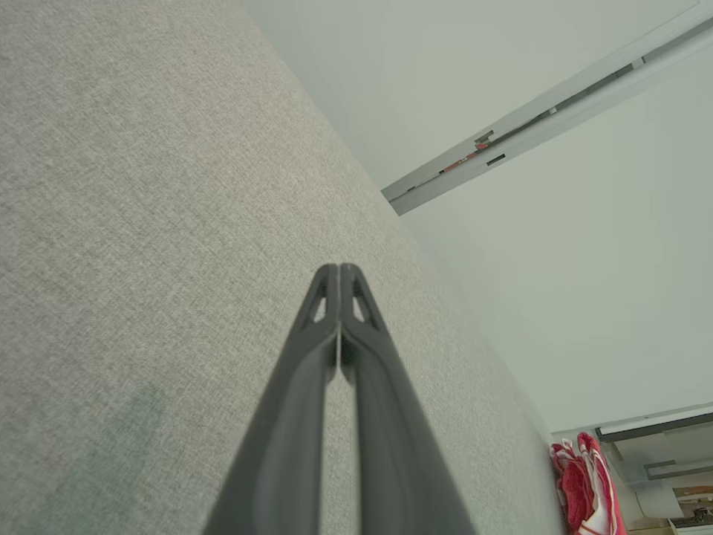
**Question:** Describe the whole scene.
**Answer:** A dark grey gripper points over a large, plain surface with a grey-beige woven texture. Beyond it are smooth pale panels separated by a slot with a few small items in it. At the lower right there is a red and white cloth-like item, next to what looks like shelving or an opening with objects inside.

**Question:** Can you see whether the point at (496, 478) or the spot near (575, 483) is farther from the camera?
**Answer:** The spot near (575, 483)

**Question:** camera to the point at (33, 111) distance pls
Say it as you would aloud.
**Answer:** Fourteen centimetres

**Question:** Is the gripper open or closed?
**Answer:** Closed, or nearly so

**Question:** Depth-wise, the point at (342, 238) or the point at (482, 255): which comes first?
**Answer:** The point at (342, 238)

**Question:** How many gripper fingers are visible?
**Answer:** Two

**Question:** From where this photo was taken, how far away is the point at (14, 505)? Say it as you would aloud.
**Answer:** Ten centimetres

